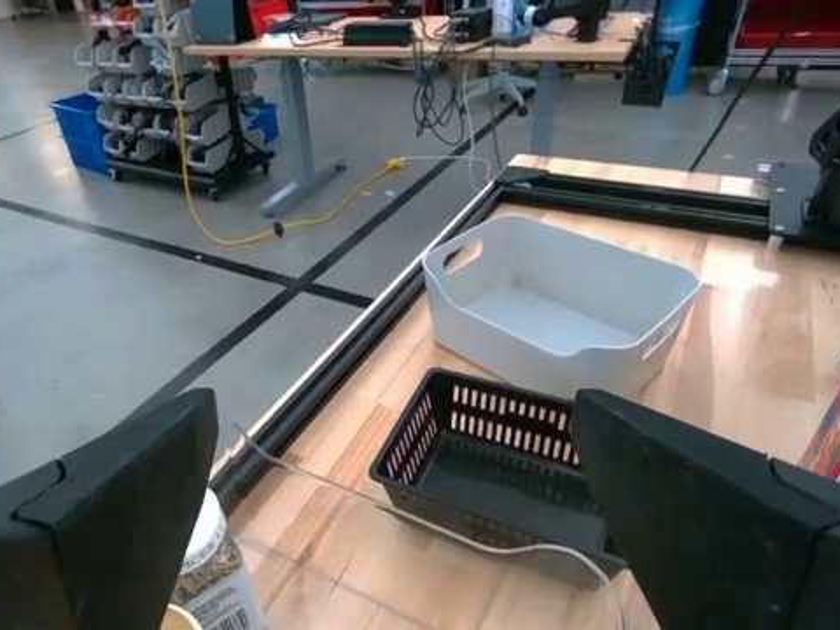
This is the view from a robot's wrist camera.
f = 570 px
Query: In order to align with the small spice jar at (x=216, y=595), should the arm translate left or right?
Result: left
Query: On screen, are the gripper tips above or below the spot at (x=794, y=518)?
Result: above
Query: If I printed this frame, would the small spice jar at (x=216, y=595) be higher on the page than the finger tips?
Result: no
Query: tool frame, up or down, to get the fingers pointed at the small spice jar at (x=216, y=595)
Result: down
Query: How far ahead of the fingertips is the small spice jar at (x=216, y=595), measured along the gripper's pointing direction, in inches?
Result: ~4.5 inches
